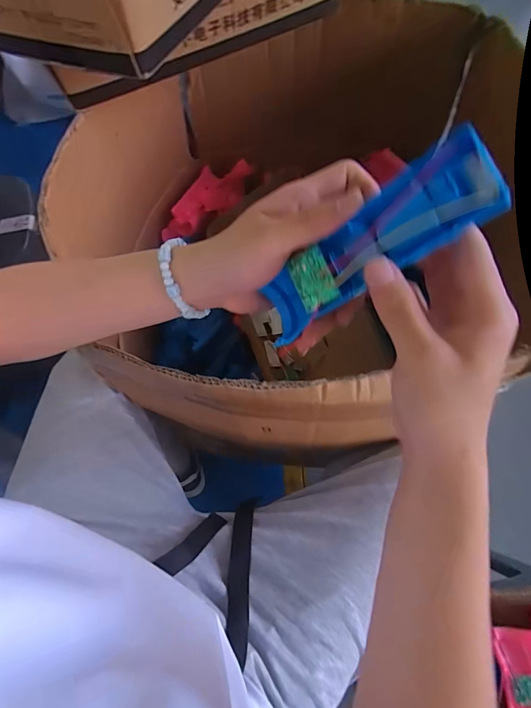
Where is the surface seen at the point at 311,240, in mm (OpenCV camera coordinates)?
(28, -68, 231)

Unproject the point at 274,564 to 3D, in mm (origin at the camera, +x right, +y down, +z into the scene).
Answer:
(11, 241, 441)

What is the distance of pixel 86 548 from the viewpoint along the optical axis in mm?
306

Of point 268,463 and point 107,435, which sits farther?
point 268,463

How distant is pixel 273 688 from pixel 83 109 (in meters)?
0.71

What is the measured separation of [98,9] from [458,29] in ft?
1.78

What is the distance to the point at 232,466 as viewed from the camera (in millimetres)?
1033

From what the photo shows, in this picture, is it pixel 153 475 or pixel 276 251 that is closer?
pixel 276 251

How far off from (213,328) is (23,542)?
57.4 cm

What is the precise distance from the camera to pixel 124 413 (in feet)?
1.96

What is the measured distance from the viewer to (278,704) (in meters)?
0.36

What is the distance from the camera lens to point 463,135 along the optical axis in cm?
18.1

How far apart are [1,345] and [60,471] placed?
0.24 metres

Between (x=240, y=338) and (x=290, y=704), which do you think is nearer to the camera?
(x=290, y=704)

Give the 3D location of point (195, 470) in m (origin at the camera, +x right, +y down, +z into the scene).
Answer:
(-0.178, 0.295, 0.975)

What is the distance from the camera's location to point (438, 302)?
0.806 ft

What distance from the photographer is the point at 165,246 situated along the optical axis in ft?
0.91

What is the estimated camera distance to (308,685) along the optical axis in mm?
377

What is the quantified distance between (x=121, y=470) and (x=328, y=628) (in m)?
0.31

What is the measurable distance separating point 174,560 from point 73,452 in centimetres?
21.7

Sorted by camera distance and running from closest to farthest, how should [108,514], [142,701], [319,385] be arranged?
[142,701] < [319,385] < [108,514]

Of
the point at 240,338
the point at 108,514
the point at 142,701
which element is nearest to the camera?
the point at 142,701

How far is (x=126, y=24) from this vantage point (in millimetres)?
339
